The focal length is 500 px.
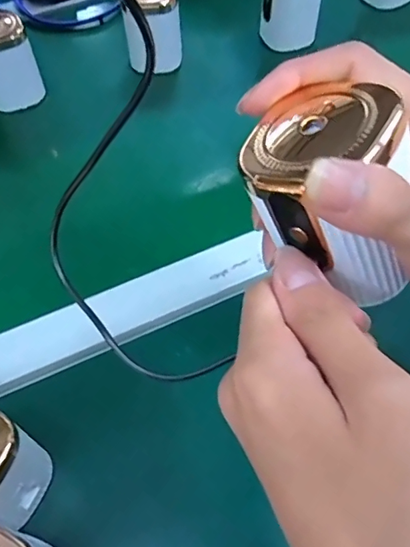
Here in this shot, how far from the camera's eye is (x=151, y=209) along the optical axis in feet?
1.770

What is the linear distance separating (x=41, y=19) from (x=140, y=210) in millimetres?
271

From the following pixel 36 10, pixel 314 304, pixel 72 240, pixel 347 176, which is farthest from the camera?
pixel 36 10

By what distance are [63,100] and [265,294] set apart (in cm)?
54.0

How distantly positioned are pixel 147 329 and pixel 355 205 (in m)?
0.229

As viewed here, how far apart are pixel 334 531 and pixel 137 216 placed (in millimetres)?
427

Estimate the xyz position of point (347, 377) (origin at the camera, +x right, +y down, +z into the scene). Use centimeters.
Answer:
(4.4, 3.2, 15.3)

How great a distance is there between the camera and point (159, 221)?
1.774ft

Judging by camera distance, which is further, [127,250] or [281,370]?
[127,250]

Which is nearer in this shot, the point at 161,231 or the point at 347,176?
the point at 347,176

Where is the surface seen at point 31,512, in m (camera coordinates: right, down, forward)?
(-0.099, 0.135, 0.279)

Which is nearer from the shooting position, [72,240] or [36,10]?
[72,240]

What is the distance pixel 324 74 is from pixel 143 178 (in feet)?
1.199

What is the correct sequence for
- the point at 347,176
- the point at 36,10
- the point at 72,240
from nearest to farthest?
the point at 347,176 → the point at 72,240 → the point at 36,10

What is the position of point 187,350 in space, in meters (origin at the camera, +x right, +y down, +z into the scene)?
(-0.013, 0.055, 0.354)

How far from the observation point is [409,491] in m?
0.140

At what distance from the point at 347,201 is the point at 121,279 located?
0.413m

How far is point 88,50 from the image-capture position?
611mm

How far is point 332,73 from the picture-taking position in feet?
0.614

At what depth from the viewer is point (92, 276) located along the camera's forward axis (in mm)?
531

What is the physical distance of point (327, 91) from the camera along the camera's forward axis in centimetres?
18.6

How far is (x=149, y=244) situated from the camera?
0.542m

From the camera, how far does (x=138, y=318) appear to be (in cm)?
35.9
